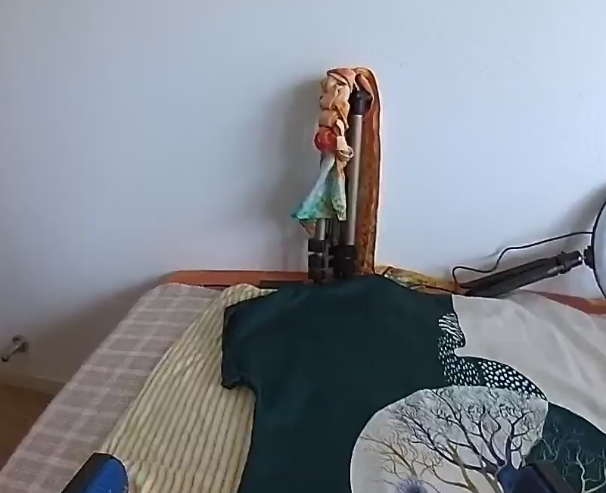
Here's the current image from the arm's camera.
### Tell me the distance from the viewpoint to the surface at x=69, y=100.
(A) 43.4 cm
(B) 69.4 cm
B

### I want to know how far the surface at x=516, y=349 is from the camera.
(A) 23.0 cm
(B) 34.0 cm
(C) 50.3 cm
C

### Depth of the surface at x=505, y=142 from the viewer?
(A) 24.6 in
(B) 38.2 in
A

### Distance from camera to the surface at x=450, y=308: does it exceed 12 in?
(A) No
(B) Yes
B

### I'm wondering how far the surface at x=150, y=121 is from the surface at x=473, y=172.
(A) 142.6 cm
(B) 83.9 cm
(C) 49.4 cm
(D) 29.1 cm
C

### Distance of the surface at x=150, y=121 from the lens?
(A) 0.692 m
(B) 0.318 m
A

